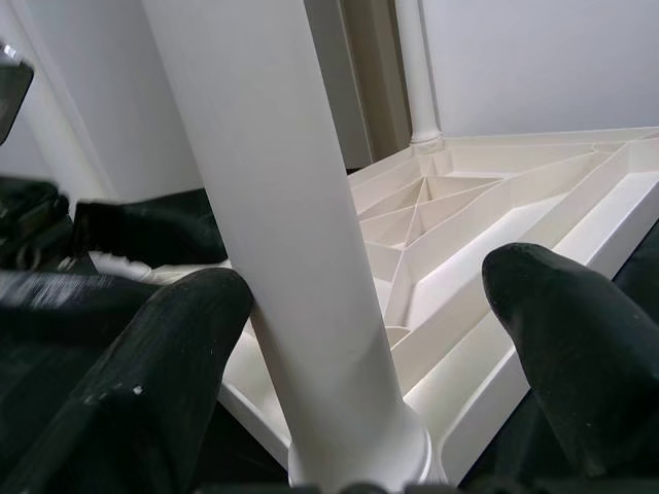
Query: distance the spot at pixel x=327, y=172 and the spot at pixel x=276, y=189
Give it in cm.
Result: 1.3 centimetres.
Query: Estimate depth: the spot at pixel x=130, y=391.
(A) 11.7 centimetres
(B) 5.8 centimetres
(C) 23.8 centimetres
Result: B
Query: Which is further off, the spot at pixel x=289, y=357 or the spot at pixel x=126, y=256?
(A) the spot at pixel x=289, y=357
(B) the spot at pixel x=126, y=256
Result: B
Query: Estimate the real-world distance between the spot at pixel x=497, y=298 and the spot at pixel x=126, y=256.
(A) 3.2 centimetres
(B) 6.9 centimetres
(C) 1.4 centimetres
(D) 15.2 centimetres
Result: D
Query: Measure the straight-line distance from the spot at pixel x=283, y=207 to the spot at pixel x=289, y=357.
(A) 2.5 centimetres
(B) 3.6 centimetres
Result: B
